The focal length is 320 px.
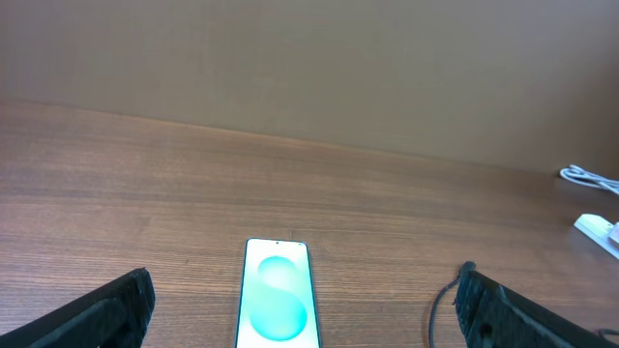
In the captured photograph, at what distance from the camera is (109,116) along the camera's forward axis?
0.55 metres

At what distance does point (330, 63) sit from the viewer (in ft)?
1.87

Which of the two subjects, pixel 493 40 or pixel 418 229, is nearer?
pixel 418 229

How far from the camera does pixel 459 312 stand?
3.75 inches

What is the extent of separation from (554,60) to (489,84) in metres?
0.14

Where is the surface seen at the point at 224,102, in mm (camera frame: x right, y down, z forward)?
(-159, -134, 583)

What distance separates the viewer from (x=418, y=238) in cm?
43.0

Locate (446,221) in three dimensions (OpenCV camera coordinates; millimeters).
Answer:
(211, 72, 484)

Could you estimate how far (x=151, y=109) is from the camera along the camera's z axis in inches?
22.44

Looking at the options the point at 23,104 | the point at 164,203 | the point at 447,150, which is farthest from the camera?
the point at 447,150

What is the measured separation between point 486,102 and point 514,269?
15.03 inches

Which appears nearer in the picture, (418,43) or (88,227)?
(88,227)

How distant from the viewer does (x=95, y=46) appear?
1.655 ft

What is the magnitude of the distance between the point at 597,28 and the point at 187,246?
2.708 feet

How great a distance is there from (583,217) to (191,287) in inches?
25.78

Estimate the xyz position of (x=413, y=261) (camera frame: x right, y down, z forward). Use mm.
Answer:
(127, 106, 385)

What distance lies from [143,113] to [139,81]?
0.192 ft

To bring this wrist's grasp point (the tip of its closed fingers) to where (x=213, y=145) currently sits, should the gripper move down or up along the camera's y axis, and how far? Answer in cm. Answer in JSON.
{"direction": "up", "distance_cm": 8.4}

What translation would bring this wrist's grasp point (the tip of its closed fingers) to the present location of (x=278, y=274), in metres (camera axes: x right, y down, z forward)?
(-0.031, 0.066, 0.221)

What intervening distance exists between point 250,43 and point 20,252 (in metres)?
0.42

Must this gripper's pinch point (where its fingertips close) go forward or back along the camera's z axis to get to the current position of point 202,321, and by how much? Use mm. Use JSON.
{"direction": "forward", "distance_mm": 167}

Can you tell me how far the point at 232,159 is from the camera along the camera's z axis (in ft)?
1.67

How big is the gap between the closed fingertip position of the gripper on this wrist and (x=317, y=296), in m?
0.23

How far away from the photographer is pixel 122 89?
544 mm

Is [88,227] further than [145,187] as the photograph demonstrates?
No

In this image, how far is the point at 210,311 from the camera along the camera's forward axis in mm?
271

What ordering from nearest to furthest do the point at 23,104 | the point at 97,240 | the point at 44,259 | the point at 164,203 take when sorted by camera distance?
the point at 44,259 → the point at 97,240 → the point at 164,203 → the point at 23,104
